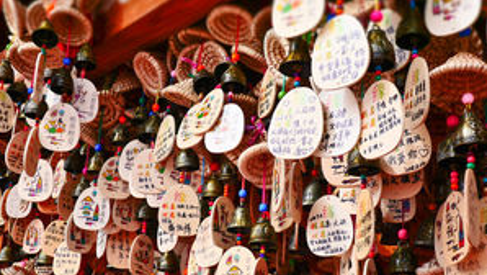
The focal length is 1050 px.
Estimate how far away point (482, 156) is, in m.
0.97
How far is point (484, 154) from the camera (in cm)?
97.5
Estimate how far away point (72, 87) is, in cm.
112.1
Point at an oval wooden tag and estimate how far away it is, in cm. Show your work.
Pixel: (381, 120)
Endpoints: (375, 157), (386, 81)
Span in the image = √((386 − 375)² + (157 − 81)²) = 77 px
True span ≈ 6.8 cm
Depth = focal length × true span / span in the image = 1050 × 6.8 / 77 = 92.7 cm
